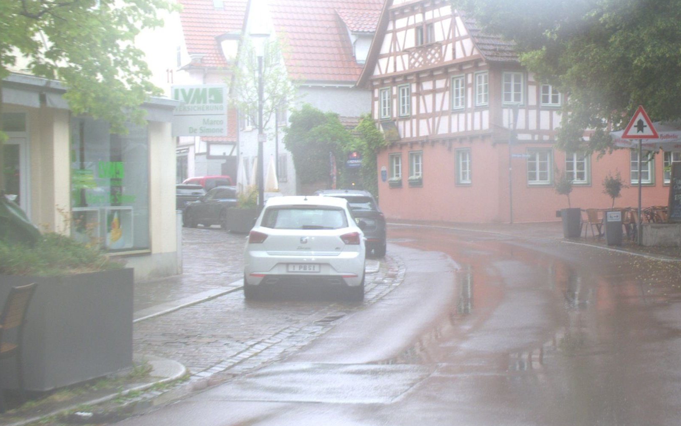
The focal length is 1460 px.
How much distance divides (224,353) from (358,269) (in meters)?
6.15

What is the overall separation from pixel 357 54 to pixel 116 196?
43.6m

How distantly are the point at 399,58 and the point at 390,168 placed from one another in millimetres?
4375

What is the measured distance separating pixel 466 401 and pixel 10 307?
3385 mm

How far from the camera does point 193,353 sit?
45.7 feet

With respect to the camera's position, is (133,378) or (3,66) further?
(133,378)

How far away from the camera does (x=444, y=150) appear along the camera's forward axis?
5260cm

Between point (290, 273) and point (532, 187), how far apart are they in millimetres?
29933

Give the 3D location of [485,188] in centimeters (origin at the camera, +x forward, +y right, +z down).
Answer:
(5013, 499, -86)

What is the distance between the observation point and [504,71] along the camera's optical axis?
1921 inches

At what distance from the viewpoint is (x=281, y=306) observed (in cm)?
1998

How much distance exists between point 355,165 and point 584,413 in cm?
5038

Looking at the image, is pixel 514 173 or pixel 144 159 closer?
pixel 144 159

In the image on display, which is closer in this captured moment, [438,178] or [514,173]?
[514,173]

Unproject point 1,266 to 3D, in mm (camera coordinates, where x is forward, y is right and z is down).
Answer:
(10794, -2511, 394)

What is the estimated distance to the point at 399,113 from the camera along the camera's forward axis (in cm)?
5563

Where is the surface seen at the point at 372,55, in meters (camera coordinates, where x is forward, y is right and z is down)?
(65.30, 1.42, -7.00)

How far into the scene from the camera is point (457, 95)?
51.5m

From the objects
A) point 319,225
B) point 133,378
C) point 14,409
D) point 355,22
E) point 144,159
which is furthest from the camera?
point 355,22

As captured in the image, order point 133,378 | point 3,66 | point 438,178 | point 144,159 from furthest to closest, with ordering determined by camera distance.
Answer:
1. point 438,178
2. point 144,159
3. point 133,378
4. point 3,66

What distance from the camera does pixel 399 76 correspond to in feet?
182

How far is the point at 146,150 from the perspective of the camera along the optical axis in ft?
77.7

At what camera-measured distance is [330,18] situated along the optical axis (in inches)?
2593
